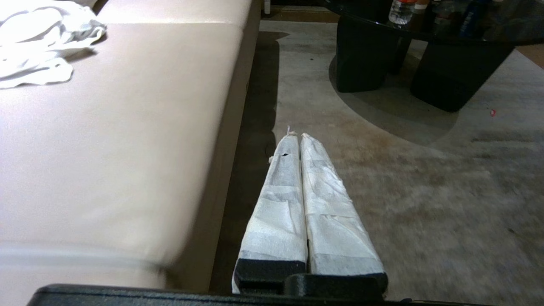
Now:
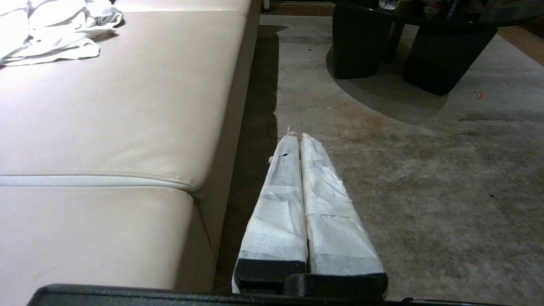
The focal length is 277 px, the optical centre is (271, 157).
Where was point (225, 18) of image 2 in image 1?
[218, 33]
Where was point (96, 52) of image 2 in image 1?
[67, 76]
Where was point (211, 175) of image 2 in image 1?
[191, 243]
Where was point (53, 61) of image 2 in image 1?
[16, 86]
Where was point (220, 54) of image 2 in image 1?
[210, 78]
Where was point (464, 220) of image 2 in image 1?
[481, 260]
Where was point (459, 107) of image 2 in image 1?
[471, 126]
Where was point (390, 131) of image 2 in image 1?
[397, 152]
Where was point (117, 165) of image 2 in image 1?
[72, 235]
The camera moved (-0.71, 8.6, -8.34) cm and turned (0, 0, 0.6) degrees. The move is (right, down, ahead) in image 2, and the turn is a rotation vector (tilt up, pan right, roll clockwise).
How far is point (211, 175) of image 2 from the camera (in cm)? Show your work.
In image 1: (191, 243)
Lens distortion: small
Corrected for the turn = (191, 243) rotated by (0, 0, -0.6) degrees = (192, 244)
Parallax in y = 244 - 175 = 69 px
Pixels from centre = 244 - 157 = 87 px
Depth = (focal length * move down - pixels from centre * move ahead) / parallax = (277 * 8.6 - 87 * (-8.34)) / 69 = (2382.2 - (-725.58)) / 69 = 3107.78 / 69 = 45.0 cm
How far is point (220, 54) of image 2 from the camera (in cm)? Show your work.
In image 1: (210, 78)
Lens distortion: small
Corrected for the turn = (210, 78) rotated by (0, 0, -0.6) degrees = (209, 79)
Parallax in y = 79 - 54 = 25 px
Pixels from centre = 79 - 157 = -78 px
Depth = (focal length * move down - pixels from centre * move ahead) / parallax = (277 * 8.6 - (-78) * (-8.34)) / 25 = (2382.2 - 650.52) / 25 = 1731.68 / 25 = 69.3 cm
